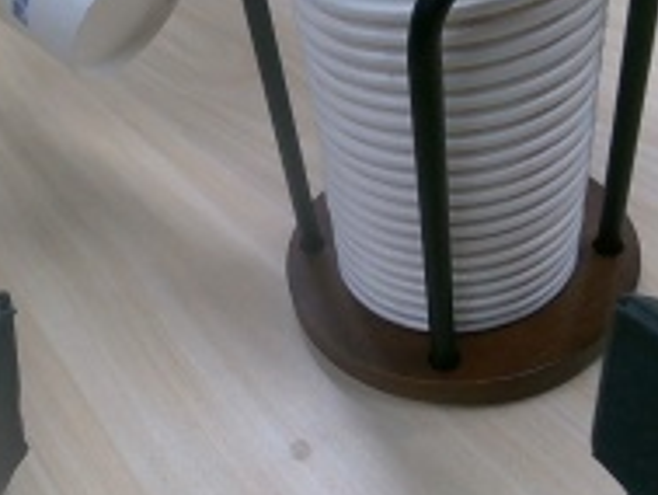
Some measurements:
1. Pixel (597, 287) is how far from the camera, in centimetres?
22.6 cm
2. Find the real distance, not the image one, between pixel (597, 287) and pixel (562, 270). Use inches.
0.5 in
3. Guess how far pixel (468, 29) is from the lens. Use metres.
0.159 m
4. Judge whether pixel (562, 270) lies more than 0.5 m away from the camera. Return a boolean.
false
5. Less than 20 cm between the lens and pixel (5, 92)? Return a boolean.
false
